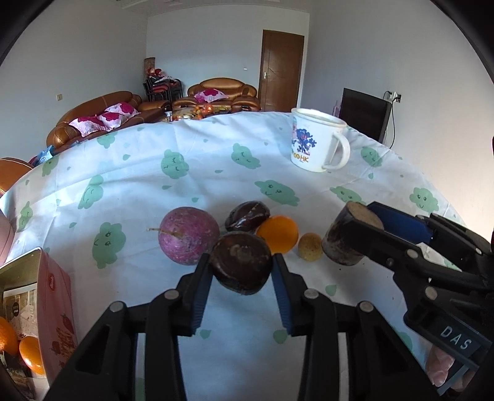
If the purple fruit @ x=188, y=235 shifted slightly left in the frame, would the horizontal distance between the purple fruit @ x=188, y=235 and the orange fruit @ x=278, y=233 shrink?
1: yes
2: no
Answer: 2
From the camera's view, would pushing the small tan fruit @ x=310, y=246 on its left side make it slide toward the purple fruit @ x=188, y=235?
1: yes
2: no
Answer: 2
